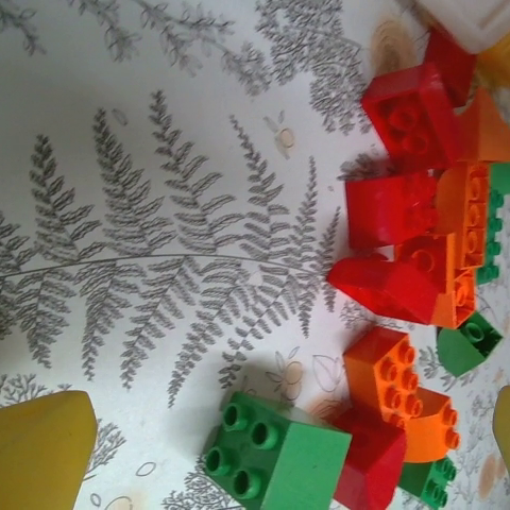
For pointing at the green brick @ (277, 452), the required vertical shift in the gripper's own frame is down.
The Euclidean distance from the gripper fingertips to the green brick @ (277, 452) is 5.1 centimetres.
